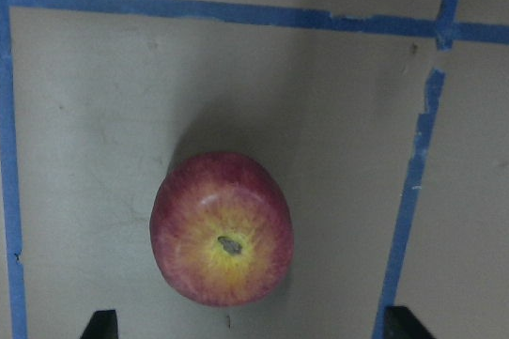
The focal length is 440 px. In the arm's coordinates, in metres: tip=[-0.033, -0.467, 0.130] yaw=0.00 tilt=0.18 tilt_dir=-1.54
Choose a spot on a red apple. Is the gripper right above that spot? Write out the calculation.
Red apple: at (221, 218)
Going straight down, the gripper lands at: (239, 253)
Gap right in the image: about -0.008 m
Gap up in the image: about 0.019 m
Image right, in the arm's axes = (cos(yaw), sin(yaw)) = (cos(0.00), sin(0.00)) = (1.000, 0.000)
Image up, in the arm's axes = (-sin(yaw), cos(yaw)) = (0.000, 1.000)
Move = gap right * image right + gap up * image up = -0.008 * (1.000, 0.000) + 0.019 * (0.000, 1.000) = (-0.008, 0.019) m
Target = tip + move = (-0.033, -0.467) + (-0.008, 0.019) = (-0.041, -0.448) m
Length of the move = sqrt((-0.008)^2 + 0.019^2) = 0.021 m
Lined up (within 0.02 m)? 0.021 >= 0.02, so no
